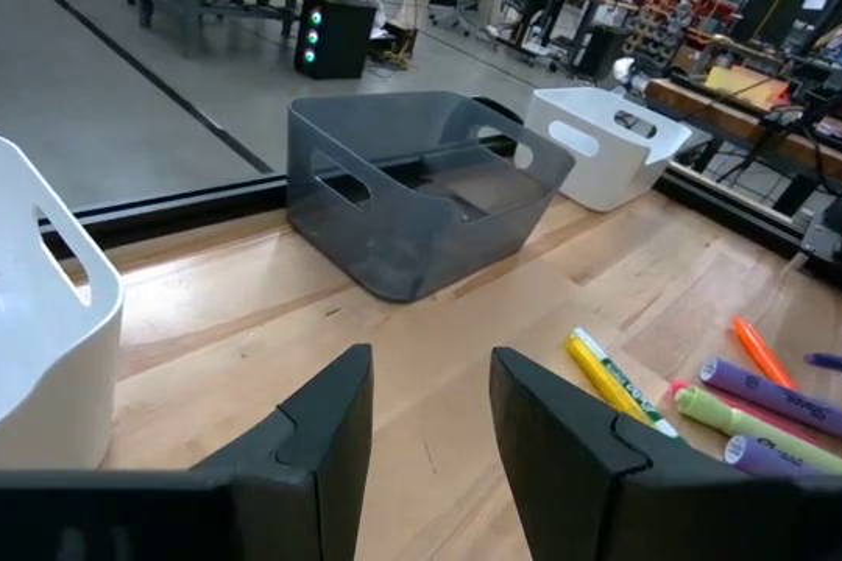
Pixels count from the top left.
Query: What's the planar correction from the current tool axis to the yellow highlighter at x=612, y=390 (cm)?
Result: Right 12.0 cm, down 10.8 cm.
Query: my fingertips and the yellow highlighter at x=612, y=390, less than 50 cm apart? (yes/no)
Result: Yes.
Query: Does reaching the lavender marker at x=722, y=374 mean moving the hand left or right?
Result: Right.
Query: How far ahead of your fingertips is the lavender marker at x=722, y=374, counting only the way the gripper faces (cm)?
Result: 19.9 cm.
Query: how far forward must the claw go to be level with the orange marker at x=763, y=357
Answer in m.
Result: 0.240 m.
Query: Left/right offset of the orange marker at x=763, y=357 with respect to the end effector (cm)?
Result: Right 26.7 cm.
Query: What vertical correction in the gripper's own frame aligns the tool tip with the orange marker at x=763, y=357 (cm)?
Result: Down 12.5 cm.
